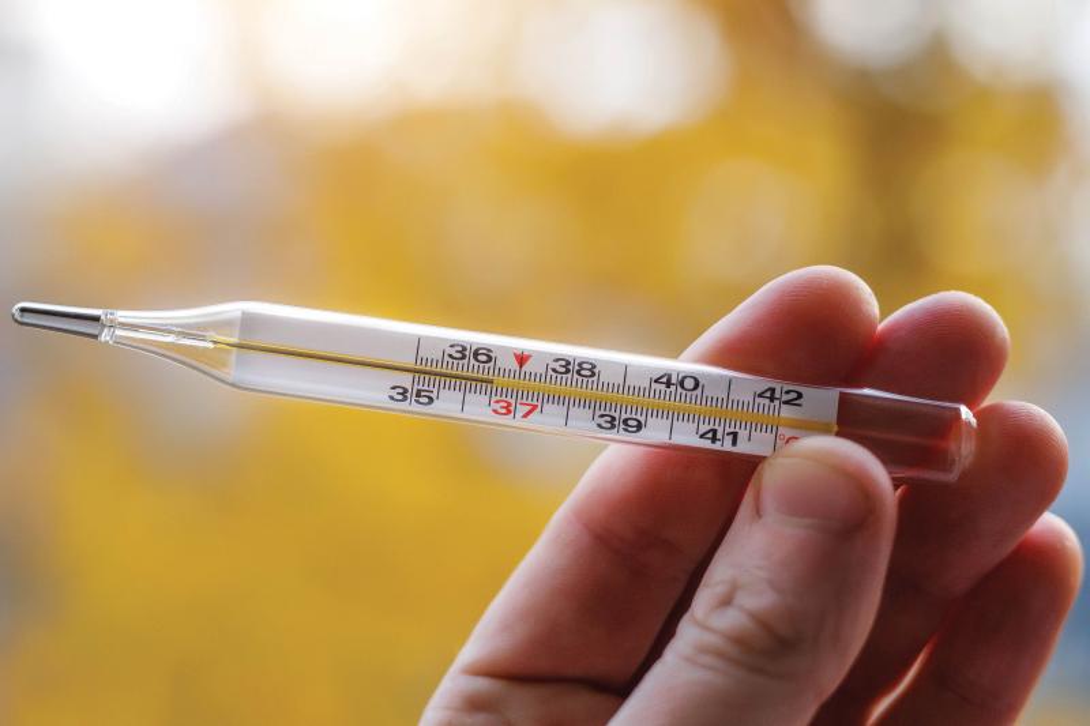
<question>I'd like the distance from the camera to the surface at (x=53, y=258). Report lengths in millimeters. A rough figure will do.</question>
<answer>276</answer>
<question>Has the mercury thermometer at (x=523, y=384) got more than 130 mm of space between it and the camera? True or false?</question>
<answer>true</answer>
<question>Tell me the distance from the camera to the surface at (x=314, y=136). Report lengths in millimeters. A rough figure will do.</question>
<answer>279</answer>
